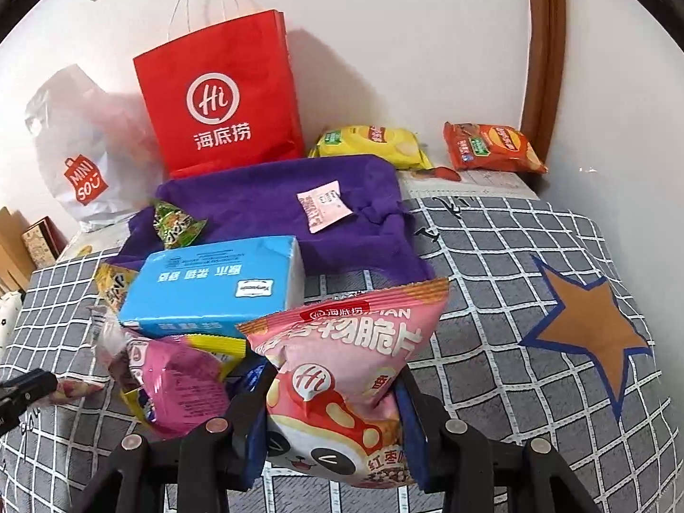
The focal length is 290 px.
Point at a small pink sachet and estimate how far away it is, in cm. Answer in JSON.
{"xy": [324, 207], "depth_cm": 32.7}
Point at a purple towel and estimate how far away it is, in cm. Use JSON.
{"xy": [244, 202], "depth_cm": 38.5}
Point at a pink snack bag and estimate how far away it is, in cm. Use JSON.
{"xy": [337, 355], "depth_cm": 9.0}
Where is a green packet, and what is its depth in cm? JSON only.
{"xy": [176, 226], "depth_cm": 30.8}
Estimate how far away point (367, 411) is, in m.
0.089
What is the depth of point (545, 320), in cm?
22.0
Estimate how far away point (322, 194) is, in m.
0.340
